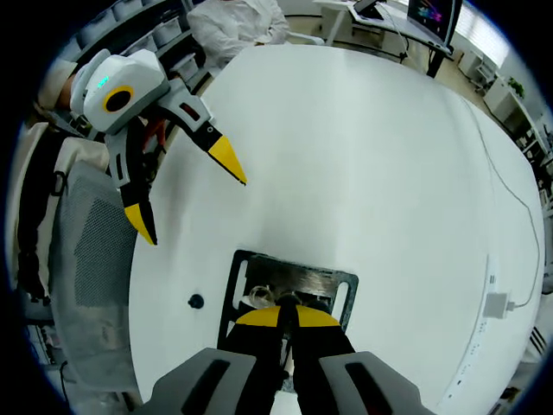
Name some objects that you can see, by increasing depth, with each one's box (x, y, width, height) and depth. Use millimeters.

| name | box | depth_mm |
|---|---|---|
| small black round object | [188, 294, 17, 15] | 181 |
| white desk | [130, 45, 413, 370] | 206 |

